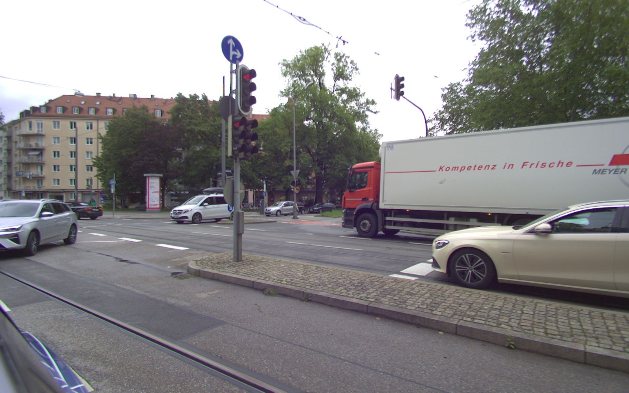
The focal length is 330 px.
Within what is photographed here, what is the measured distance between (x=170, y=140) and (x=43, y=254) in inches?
1410

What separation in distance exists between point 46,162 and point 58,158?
234cm

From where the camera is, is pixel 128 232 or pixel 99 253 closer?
pixel 99 253

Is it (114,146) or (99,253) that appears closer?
(99,253)

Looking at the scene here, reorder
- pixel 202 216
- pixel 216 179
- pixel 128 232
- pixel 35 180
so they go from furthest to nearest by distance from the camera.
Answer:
pixel 35 180 > pixel 216 179 > pixel 202 216 > pixel 128 232

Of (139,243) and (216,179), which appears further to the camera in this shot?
(216,179)

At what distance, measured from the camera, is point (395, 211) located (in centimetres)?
1291

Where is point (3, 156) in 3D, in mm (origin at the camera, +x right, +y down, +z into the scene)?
(-69801, -8584, 74540)

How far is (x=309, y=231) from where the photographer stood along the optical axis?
620 inches

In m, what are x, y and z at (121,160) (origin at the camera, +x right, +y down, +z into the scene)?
(-23.43, -4.22, 40.74)

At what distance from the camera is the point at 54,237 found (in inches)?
408

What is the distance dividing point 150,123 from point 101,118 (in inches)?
1328

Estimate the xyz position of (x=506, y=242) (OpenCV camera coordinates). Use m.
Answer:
(3.06, 0.71, 5.07)

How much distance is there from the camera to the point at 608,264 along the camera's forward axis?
4334 mm

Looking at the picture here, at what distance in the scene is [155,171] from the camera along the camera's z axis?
40451 mm

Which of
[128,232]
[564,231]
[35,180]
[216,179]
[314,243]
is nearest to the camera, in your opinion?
[564,231]

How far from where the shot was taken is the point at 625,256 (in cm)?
422

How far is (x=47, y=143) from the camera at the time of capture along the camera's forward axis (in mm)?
65218

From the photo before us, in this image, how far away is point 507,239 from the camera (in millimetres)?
5085

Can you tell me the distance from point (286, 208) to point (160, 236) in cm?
2078

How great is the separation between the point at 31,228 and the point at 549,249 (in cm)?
1208

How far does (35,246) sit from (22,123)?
78254mm

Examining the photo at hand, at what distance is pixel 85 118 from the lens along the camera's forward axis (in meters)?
66.3
